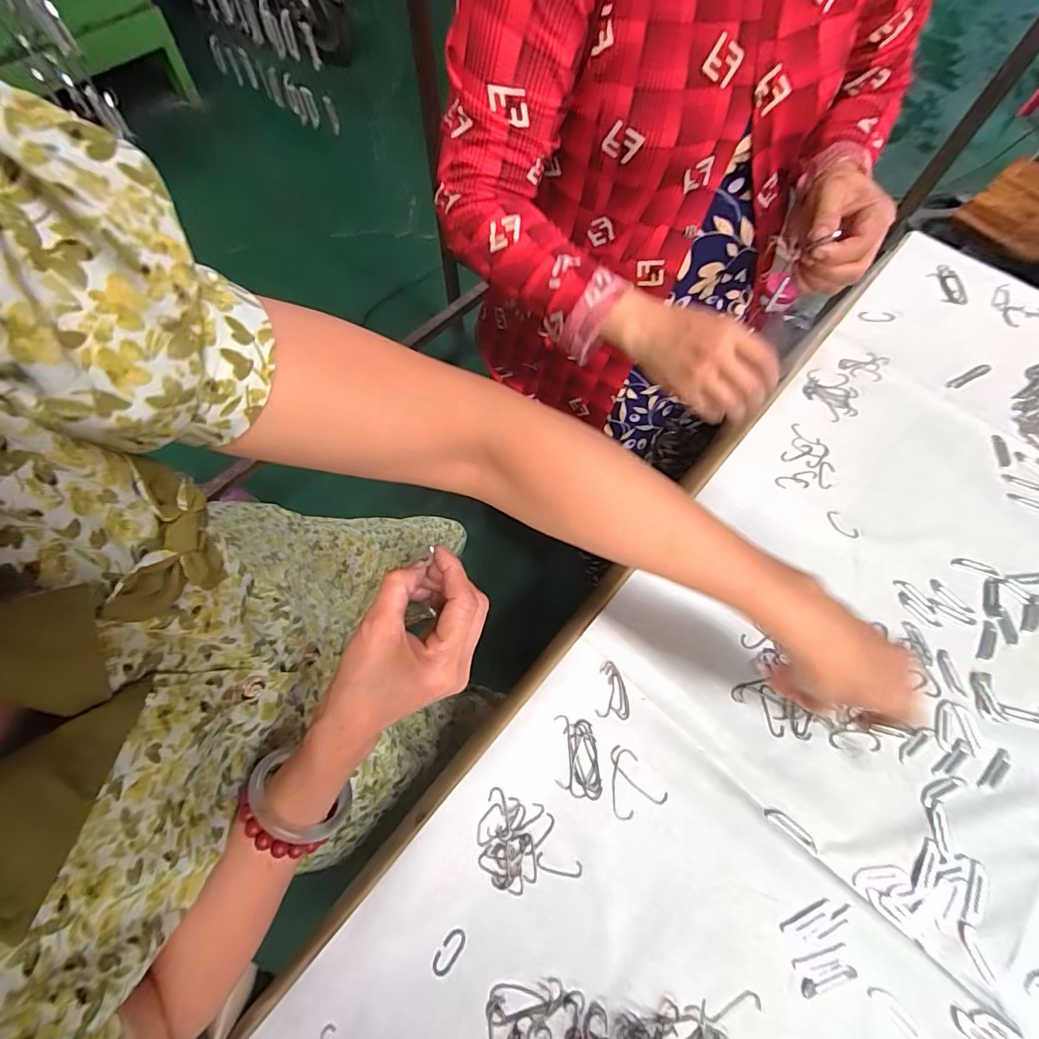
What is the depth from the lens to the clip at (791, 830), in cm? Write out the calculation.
Edge pixels: (764, 808), (817, 848)
Physical size across the view ≈ 5.1 cm
Size in the image = sqrt((817 - 764)^2 + (848 - 808)^2) = 66 px
Focal length ≈ 490 px
Depth = focal length * physical size / size in the image = 490 * 5.1 / 66 = 37.9 cm
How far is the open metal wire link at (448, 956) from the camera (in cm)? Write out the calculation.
Edge pixels: (463, 930), (434, 974)
Physical size across the view ≈ 3.7 cm
Size in the image = sqrt((463 - 434)^2 + (974 - 930)^2) = 53 px
Depth = focal length * physical size / size in the image = 490 * 3.7 / 53 = 34.2 cm
